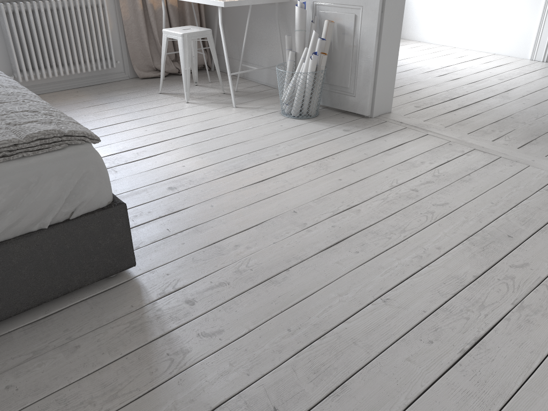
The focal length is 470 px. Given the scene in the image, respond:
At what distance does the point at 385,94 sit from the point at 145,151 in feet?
5.95

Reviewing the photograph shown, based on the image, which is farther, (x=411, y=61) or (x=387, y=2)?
(x=411, y=61)

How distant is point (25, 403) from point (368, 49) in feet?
9.57

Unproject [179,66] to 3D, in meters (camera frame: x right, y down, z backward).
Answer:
(-0.92, -1.34, -4.63)

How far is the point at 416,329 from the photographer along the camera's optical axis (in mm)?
1600

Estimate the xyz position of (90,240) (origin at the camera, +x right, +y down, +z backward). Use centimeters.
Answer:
(-65, 13, -167)

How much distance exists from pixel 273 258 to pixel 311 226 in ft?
1.02

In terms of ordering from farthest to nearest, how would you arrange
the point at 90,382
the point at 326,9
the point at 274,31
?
the point at 274,31 > the point at 326,9 > the point at 90,382

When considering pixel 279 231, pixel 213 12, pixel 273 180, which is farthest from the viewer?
pixel 213 12

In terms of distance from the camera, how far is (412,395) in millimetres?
1366

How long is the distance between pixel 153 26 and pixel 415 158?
279cm

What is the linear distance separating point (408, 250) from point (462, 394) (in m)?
0.74

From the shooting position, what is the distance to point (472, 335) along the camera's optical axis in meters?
1.58

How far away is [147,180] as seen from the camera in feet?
8.54

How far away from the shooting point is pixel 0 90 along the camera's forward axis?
195cm

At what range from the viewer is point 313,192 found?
249cm

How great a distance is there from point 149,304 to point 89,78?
3.26 m

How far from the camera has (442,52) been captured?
5.77 meters

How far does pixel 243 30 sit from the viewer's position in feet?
14.4

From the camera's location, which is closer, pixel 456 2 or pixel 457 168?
pixel 457 168

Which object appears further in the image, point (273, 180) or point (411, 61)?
point (411, 61)

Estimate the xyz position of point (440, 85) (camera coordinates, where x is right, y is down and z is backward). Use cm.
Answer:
(153, -109, -438)

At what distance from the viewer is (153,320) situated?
1.63 m
